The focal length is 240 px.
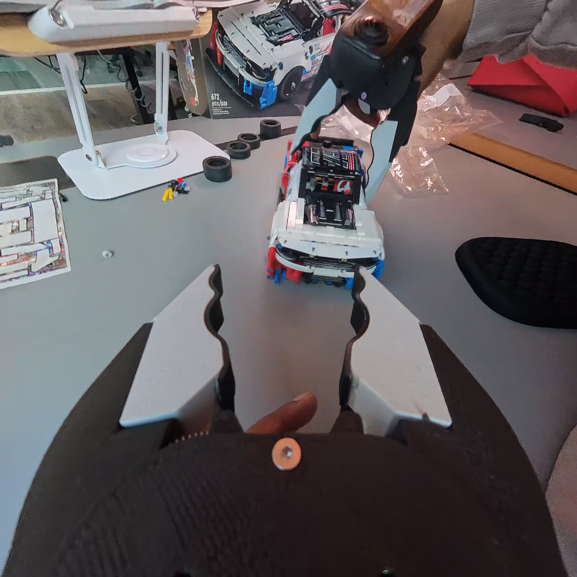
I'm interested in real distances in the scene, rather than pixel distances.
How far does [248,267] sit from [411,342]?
211 millimetres

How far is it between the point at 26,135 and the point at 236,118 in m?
2.441

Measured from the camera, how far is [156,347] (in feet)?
0.260

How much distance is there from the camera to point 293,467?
5.1 centimetres

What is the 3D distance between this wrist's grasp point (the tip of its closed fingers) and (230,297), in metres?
0.110

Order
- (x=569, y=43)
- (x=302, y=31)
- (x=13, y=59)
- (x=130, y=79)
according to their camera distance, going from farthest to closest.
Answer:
(x=13, y=59) → (x=130, y=79) → (x=302, y=31) → (x=569, y=43)

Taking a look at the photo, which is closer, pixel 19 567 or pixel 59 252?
pixel 19 567

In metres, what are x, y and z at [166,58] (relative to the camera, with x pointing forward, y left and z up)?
(0.348, 0.176, 0.331)

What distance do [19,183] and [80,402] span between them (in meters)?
0.446

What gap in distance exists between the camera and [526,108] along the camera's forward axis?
0.703 metres

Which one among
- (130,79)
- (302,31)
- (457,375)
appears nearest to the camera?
(457,375)

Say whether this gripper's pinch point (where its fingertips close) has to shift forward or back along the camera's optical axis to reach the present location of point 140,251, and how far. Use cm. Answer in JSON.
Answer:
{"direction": "forward", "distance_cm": 11.9}

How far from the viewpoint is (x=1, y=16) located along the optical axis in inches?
7.62

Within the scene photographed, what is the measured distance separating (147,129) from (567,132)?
0.948 m

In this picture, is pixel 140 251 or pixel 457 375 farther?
pixel 140 251

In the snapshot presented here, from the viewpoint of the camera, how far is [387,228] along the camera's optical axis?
0.338 m

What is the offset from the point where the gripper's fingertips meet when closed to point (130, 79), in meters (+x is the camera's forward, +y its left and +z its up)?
(1.282, 0.938, 1.224)

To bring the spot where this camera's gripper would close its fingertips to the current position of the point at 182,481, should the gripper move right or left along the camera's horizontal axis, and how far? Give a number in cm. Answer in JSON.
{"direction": "left", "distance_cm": 2.0}

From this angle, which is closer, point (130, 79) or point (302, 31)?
point (302, 31)

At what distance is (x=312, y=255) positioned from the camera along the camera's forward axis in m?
0.236

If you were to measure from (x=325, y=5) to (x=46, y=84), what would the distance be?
3.788 meters

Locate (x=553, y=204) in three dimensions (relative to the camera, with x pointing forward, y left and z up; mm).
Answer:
(417, -457, 144)

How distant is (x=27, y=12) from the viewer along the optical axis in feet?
0.665

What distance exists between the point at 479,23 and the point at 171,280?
40.4cm

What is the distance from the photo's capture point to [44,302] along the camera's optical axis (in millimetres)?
222

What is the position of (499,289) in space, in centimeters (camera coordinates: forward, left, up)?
(25.7, -22.3, -0.1)

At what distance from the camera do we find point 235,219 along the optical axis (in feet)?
1.057
